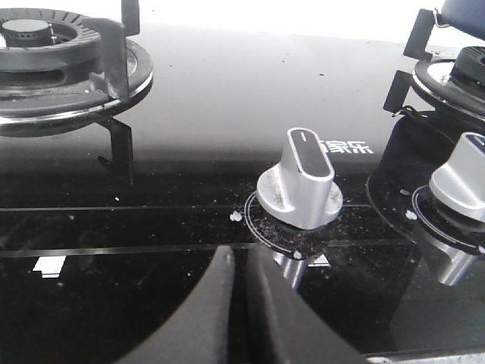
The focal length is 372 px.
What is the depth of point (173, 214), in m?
0.19
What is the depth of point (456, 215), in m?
0.21
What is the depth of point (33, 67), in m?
0.26
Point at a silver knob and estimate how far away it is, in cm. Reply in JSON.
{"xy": [298, 183], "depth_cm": 16.6}
